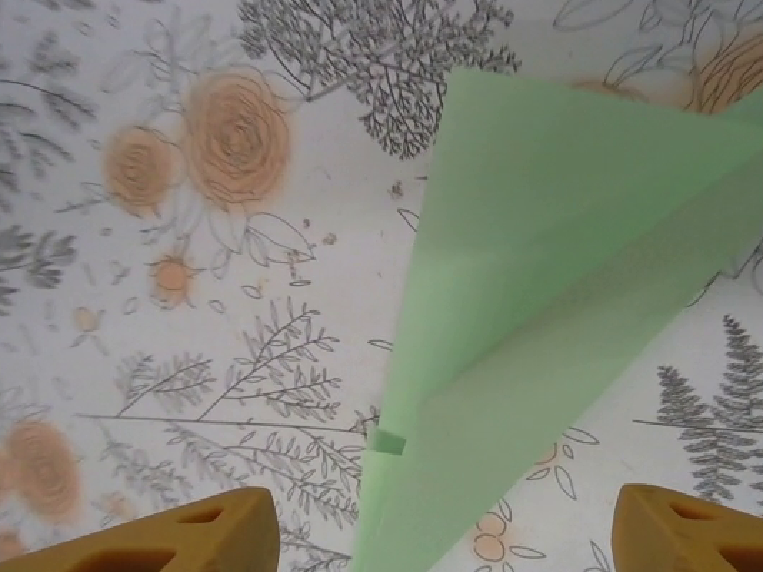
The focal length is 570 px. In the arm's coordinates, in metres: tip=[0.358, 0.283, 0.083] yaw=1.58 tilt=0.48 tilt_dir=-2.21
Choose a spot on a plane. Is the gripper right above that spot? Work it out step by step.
Plane: pixel (556, 326)
Where the gripper would land: (537, 397)
Error right in the image ≈ 0.005 m
Error up in the image ≈ 0.020 m
Image right, in the arm's axes = (cos(yaw), sin(yaw)) = (cos(1.58), sin(1.58)) = (-0.009, 1.000)
Image up, in the arm's axes = (-sin(yaw), cos(yaw)) = (-1.000, -0.009)
Move = error right × image right + error up × image up = 0.005 × (-0.009, 1.000) + 0.020 × (-1.000, -0.009) = (-0.020, 0.005) m
New position = tip + move = (0.358, 0.283) + (-0.020, 0.005) = (0.338, 0.288) m
Distance to move = √((-0.020)² + 0.005²) = 0.021 m
Lined up (within 0.02 m)? 0.021 ≥ 0.02, so no
